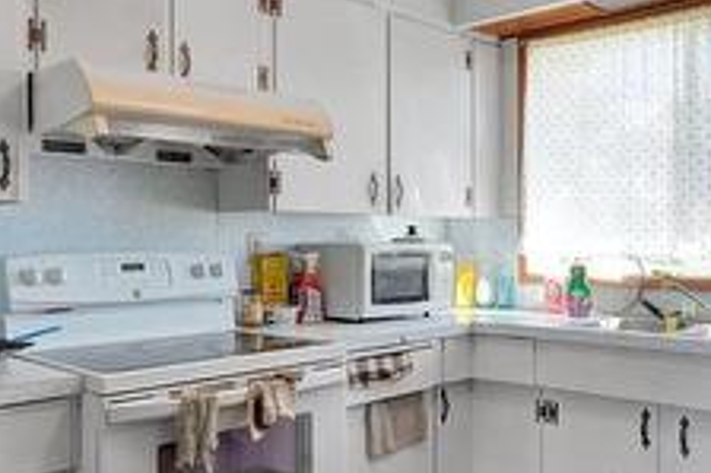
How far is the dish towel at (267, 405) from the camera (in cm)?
203.7
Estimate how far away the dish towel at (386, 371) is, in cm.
254.9
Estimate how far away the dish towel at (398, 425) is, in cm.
267.2
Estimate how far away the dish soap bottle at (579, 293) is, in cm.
308.0
